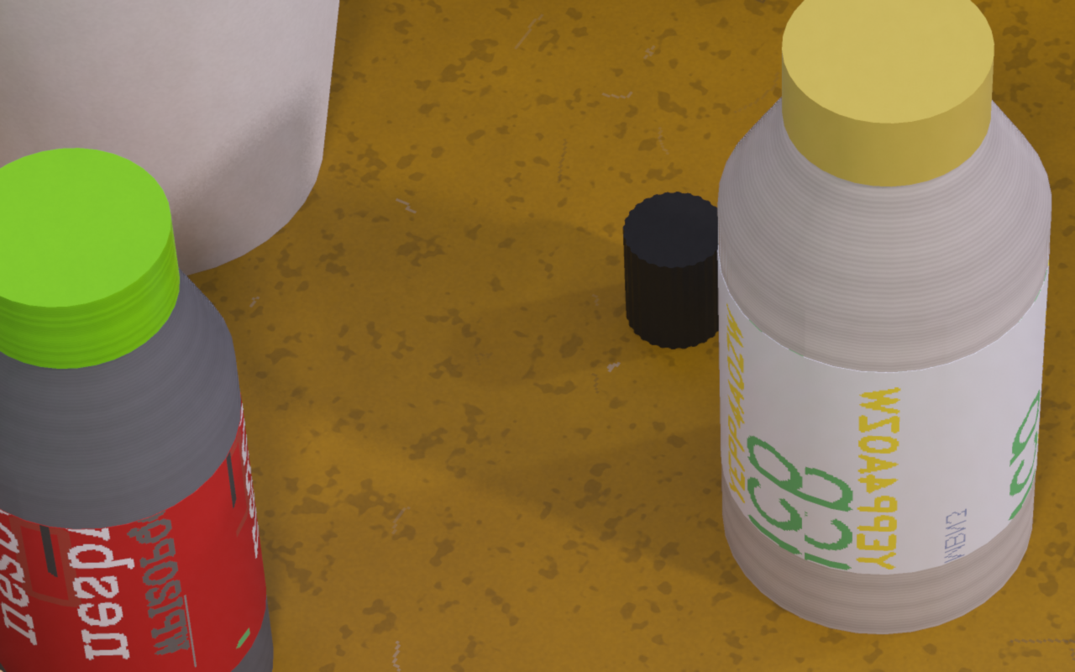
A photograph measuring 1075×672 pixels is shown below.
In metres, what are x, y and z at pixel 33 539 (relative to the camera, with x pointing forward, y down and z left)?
(0.699, 0.029, 0.072)

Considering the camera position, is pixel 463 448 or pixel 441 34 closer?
pixel 463 448

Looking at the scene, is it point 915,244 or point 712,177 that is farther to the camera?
point 712,177

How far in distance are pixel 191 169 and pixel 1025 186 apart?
14.8cm

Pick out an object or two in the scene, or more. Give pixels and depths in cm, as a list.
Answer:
- bottle (882,322): 69.7 cm

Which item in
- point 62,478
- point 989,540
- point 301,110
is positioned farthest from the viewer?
point 301,110

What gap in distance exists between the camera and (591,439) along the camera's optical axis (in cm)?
77.9

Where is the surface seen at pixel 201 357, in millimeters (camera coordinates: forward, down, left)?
(691, 3, 48)

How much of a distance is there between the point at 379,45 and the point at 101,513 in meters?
0.17

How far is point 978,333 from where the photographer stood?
704 millimetres

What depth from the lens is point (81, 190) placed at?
68.2cm

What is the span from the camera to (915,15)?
693 mm

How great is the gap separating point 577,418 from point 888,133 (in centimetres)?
11.8

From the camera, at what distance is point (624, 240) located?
781 mm

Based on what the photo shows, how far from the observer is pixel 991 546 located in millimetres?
745

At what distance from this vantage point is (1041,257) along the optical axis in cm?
70.8

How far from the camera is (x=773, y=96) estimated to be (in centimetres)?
82.8

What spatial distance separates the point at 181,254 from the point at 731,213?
0.13 meters
